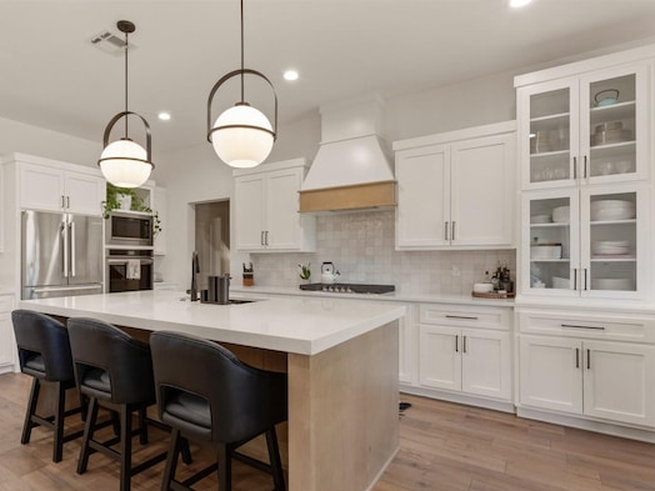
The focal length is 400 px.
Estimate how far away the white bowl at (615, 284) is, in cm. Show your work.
Edges: (590, 285), (635, 285)
Real size ≈ 31.8 cm
Size in the image = 635 − 590 = 45 px
Depth = focal length × real size ÷ size in the image = 400 × 31.8 ÷ 45 = 282.7 cm
